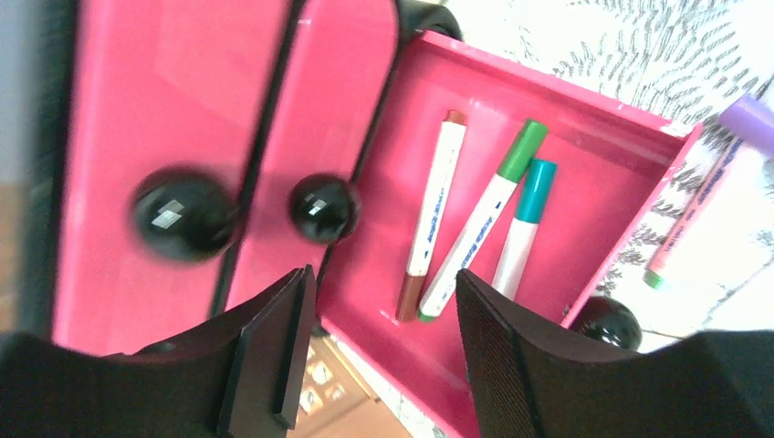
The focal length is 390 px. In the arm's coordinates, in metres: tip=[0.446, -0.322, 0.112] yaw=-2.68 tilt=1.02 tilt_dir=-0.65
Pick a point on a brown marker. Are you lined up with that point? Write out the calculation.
Brown marker: pixel (430, 219)
Spot straight below the gripper: (463, 258)
Error right in the image ~ -0.019 m
Error up in the image ~ 0.021 m
Image right, in the arm's axes = (cos(yaw), sin(yaw)) = (cos(-2.68), sin(-2.68)) = (-0.895, -0.445)
Image up, in the arm's axes = (-sin(yaw), cos(yaw)) = (0.445, -0.895)
Move = error right * image right + error up * image up = -0.019 * (-0.895, -0.445) + 0.021 * (0.445, -0.895) = (0.026, -0.010) m
Goal = tip + move = (0.446, -0.322) + (0.026, -0.010) = (0.472, -0.332) m
Distance to move = sqrt(0.026**2 + (-0.010)**2) = 0.028 m
Lined up (within 0.02 m)? 0.028 >= 0.02, so no
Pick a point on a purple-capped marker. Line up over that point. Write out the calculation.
Purple-capped marker: pixel (706, 182)
Spot straight below the gripper: (463, 258)
Error right in the image ~ 0.102 m
Error up in the image ~ 0.035 m
Image right, in the arm's axes = (cos(yaw), sin(yaw)) = (cos(-2.68), sin(-2.68)) = (-0.895, -0.445)
Image up, in the arm's axes = (-sin(yaw), cos(yaw)) = (0.445, -0.895)
Move = error right * image right + error up * image up = 0.102 * (-0.895, -0.445) + 0.035 * (0.445, -0.895) = (-0.076, -0.077) m
Goal = tip + move = (0.446, -0.322) + (-0.076, -0.077) = (0.370, -0.399) m
Distance to move = sqrt((-0.076)**2 + (-0.077)**2) = 0.108 m
Lined up before moving (within 0.02 m)? 0.108 >= 0.02, so no
